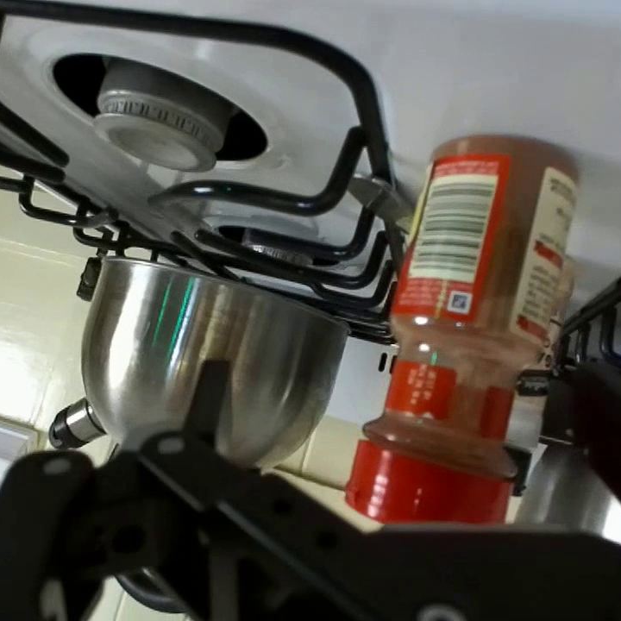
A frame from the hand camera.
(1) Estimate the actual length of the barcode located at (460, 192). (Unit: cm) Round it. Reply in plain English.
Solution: The longest visible dimension of the barcode located at (460, 192) is 3 centimeters.
